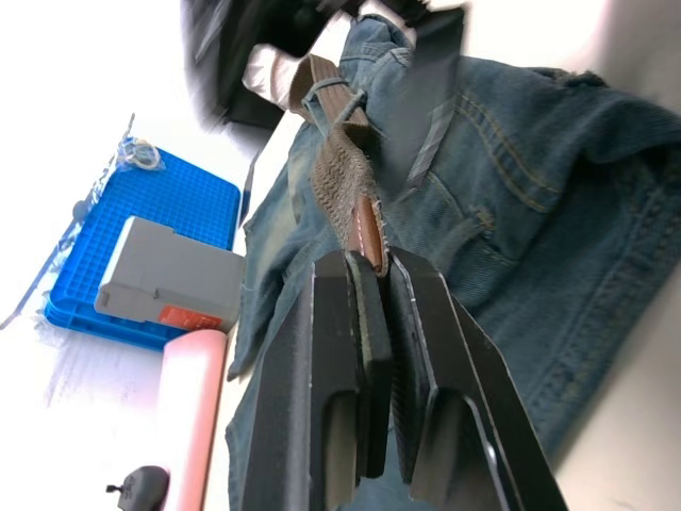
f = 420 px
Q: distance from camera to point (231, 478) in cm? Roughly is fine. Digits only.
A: 38
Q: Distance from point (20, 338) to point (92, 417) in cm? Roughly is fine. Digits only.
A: 15
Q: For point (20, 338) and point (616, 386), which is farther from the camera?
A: point (20, 338)
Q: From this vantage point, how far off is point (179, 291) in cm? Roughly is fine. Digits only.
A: 54
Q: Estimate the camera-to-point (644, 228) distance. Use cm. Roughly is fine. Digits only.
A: 14
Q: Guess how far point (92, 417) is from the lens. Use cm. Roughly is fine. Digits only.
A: 55
